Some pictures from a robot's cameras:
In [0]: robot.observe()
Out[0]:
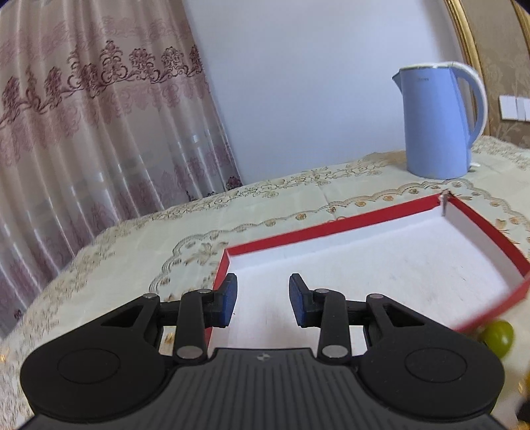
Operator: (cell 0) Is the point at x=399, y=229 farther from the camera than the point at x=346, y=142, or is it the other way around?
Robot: point at x=346, y=142
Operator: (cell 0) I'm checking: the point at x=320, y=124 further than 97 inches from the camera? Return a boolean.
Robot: false
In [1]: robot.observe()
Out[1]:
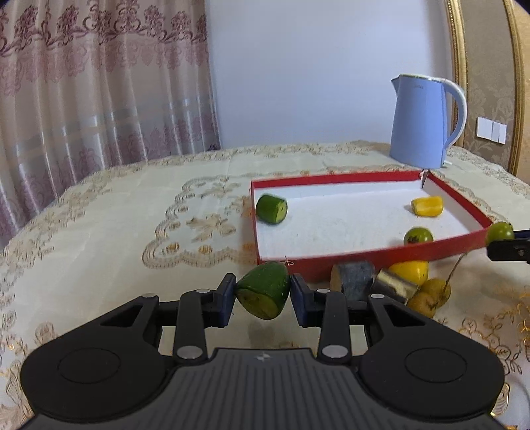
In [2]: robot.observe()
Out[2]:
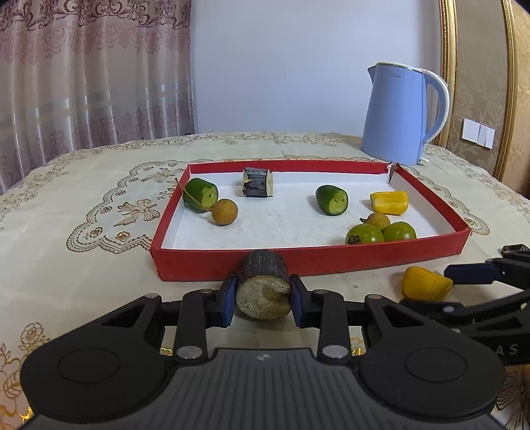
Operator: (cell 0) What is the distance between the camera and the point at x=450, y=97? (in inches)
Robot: 12.8
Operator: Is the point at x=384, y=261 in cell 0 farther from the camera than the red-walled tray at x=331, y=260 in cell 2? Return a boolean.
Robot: true
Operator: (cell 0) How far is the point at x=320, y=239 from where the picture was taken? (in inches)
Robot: 12.1
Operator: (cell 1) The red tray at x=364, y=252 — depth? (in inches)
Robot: 8.1
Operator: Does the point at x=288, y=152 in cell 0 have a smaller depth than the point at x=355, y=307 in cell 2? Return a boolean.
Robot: false
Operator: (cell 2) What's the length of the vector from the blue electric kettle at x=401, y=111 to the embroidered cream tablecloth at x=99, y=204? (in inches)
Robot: 23.3
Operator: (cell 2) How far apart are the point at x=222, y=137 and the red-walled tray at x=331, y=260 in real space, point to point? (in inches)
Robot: 19.3
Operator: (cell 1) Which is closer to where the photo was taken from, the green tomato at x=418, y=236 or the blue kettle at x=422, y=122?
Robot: green tomato
